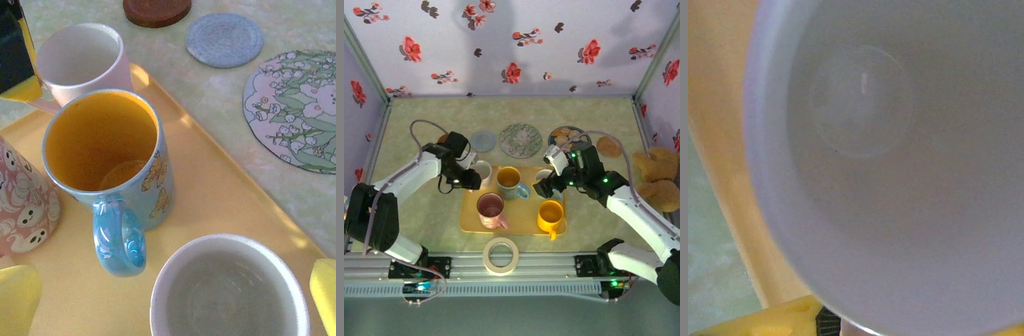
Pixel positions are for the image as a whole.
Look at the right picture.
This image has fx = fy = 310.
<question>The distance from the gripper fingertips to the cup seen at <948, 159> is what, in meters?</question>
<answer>Approximately 0.047 m.</answer>
